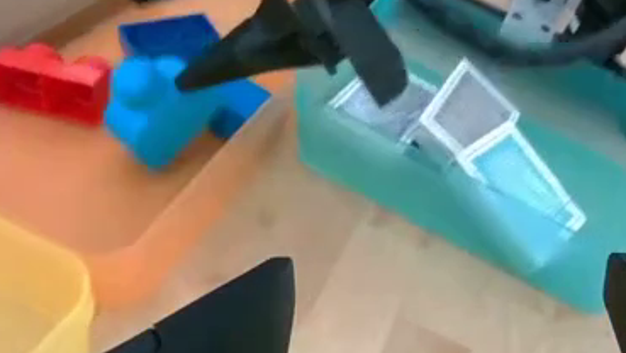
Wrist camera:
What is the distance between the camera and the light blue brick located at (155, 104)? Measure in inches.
Maybe 13.1 inches.
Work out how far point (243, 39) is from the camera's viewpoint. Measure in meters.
Estimated at 0.269 meters.
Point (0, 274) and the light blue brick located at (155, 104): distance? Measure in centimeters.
Around 11.5 centimeters.
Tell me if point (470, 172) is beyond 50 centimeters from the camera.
nope
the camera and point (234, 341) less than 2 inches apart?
nope
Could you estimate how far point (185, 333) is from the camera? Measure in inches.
Somewhere near 3.0 inches.
